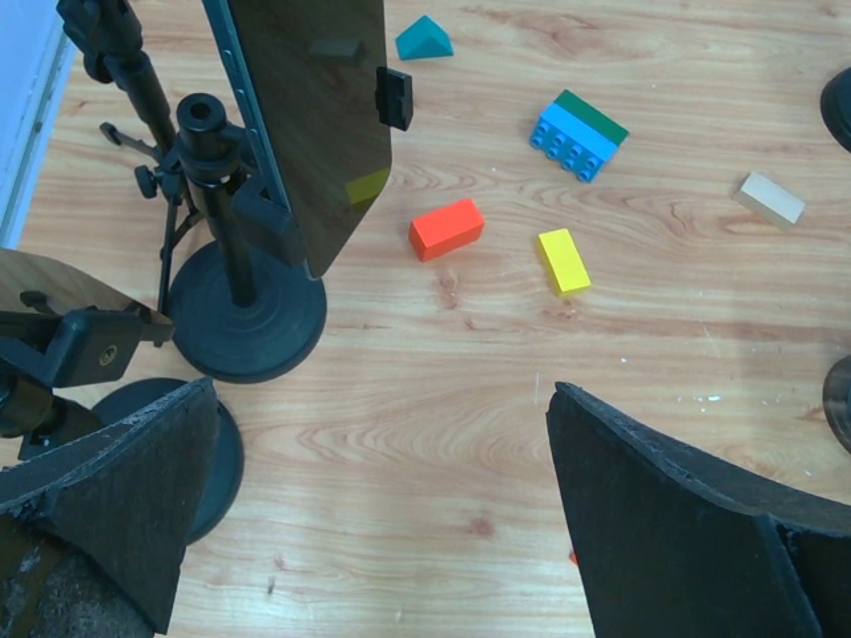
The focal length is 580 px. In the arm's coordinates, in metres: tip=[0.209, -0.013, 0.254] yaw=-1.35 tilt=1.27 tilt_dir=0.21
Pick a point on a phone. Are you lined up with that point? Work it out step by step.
Phone: at (301, 47)
Where the gripper would land if lowered straight down: (366, 490)
Error right in the image ≈ -0.025 m
Error up in the image ≈ 0.094 m
Image right, in the arm's axes = (cos(yaw), sin(yaw)) = (cos(-1.35), sin(-1.35)) = (0.219, -0.976)
Image up, in the arm's axes = (-sin(yaw), cos(yaw)) = (0.976, 0.219)
Move = error right * image right + error up * image up = -0.025 * (0.219, -0.976) + 0.094 * (0.976, 0.219) = (0.086, 0.045) m
New position = tip + move = (0.209, -0.013) + (0.086, 0.045) = (0.295, 0.032) m
Length of the move = sqrt(0.086^2 + 0.045^2) = 0.097 m
Lined up (within 0.02 m)? 0.097 >= 0.02, so no
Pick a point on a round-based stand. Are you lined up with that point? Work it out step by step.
Round-based stand: at (222, 497)
Where the gripper would land if lowered straight down: (366, 490)
Error right in the image ≈ -0.091 m
Error up in the image ≈ -0.006 m
Image right, in the arm's axes = (cos(yaw), sin(yaw)) = (cos(-1.35), sin(-1.35)) = (0.219, -0.976)
Image up, in the arm's axes = (-sin(yaw), cos(yaw)) = (0.976, 0.219)
Move = error right * image right + error up * image up = -0.091 * (0.219, -0.976) + (-0.006) * (0.976, 0.219) = (-0.026, 0.088) m
New position = tip + move = (0.209, -0.013) + (-0.026, 0.088) = (0.183, 0.075) m
Length of the move = sqrt((-0.026)^2 + 0.088^2) = 0.092 m
Lined up (within 0.02 m)? 0.092 >= 0.02, so no
